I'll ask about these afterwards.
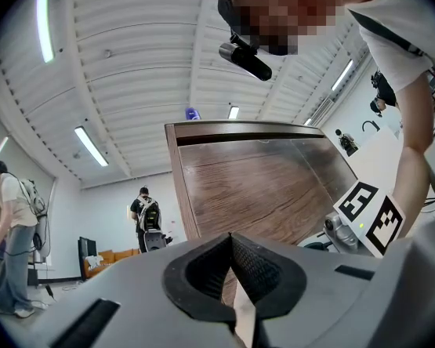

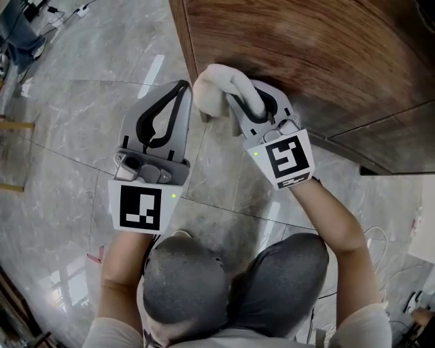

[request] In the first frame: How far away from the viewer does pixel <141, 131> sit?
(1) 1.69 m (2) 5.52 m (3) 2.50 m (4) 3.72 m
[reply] 3
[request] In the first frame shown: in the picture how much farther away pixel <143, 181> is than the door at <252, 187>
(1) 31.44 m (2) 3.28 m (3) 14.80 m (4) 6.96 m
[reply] 2
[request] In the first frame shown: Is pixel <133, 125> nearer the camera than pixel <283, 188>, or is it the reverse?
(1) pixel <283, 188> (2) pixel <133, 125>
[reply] 1
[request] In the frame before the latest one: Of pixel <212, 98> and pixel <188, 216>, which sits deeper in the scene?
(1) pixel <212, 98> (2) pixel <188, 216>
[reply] 1
